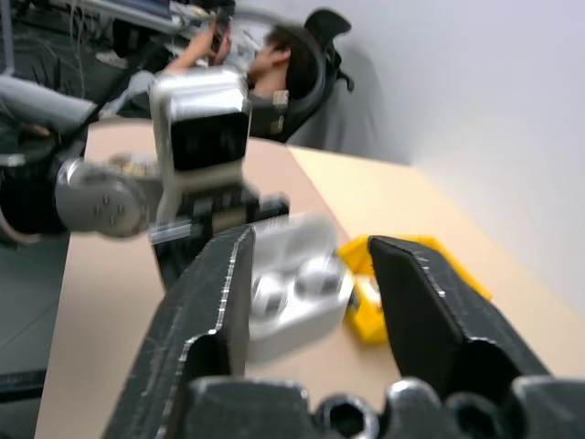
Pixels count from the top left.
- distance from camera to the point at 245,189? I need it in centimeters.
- 19.7 cm
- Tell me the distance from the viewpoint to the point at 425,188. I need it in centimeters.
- 86.7 cm
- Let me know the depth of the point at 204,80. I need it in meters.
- 0.166 m
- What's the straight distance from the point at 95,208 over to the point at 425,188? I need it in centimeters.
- 77.2 cm
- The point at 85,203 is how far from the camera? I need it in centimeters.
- 25.5 cm
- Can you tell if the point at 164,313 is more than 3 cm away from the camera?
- yes
